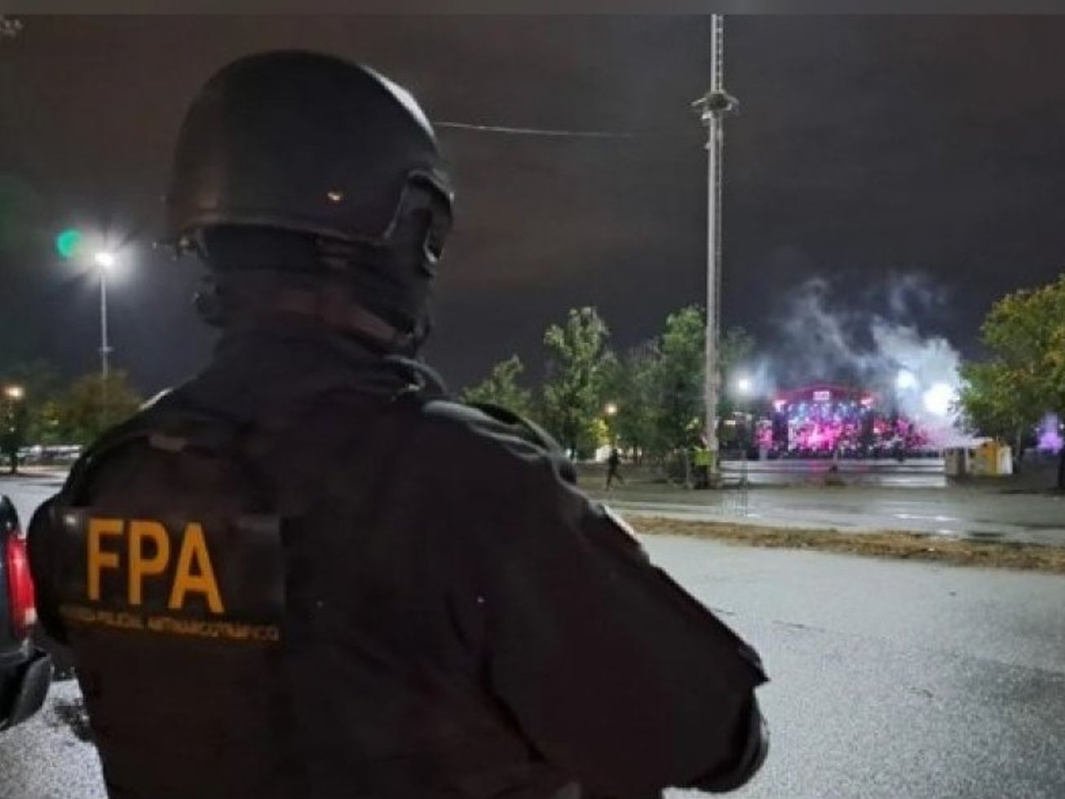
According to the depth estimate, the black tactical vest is 1.56 meters from the camera.
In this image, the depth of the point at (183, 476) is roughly 1.57 meters.
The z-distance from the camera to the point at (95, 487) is 1.58 meters.
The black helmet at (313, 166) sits 1.59 meters from the camera.
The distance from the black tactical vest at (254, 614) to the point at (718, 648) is 0.45 meters.
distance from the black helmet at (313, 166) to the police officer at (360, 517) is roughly 0.35 meters
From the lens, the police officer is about 1.56 meters away.
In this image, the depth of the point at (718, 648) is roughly 1.56 meters.
